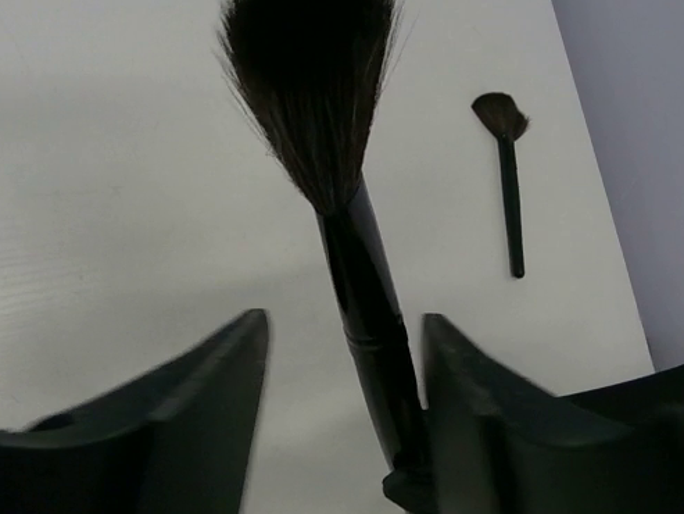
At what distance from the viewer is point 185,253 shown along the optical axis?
32.0 centimetres

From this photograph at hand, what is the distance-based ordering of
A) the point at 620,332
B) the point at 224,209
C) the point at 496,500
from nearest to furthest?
1. the point at 496,500
2. the point at 224,209
3. the point at 620,332

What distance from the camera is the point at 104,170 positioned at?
0.30 metres

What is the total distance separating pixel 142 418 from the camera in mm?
77

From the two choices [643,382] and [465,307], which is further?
[465,307]

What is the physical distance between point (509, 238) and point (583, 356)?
15.2 cm

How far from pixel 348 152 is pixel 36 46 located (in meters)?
0.28

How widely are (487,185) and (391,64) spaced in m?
0.14

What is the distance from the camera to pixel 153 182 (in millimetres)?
318

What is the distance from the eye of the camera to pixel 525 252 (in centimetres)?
51.6

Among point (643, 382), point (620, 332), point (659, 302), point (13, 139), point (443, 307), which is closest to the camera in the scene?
point (643, 382)

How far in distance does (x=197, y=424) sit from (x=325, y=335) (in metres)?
0.28

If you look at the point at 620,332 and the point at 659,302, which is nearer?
the point at 620,332

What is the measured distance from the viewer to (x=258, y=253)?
0.35m

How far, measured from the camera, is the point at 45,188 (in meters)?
0.28

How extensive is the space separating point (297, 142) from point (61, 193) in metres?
0.25

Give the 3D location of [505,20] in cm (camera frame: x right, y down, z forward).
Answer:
(18.0, -25.9, 58.6)

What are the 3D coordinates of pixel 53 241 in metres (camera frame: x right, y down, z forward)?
(-0.147, -0.008, 0.280)

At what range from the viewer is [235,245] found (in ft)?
1.12

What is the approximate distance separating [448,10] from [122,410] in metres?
0.53

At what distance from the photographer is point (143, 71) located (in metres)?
0.33

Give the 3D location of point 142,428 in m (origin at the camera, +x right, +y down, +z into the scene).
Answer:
(-0.026, 0.022, 0.072)

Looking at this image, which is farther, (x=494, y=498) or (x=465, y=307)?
(x=465, y=307)
